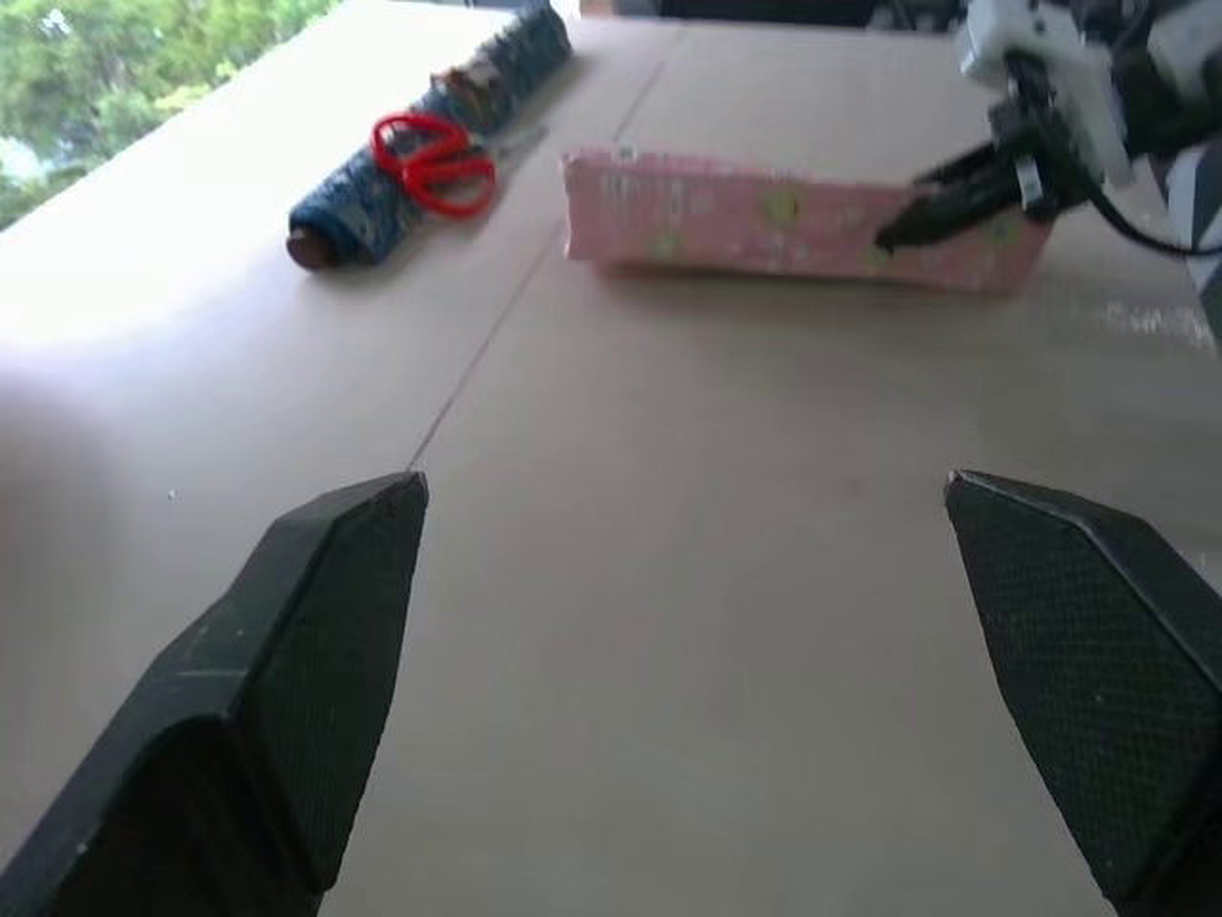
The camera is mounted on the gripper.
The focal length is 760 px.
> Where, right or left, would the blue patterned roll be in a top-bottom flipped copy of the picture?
left
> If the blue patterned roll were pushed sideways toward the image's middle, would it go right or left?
right
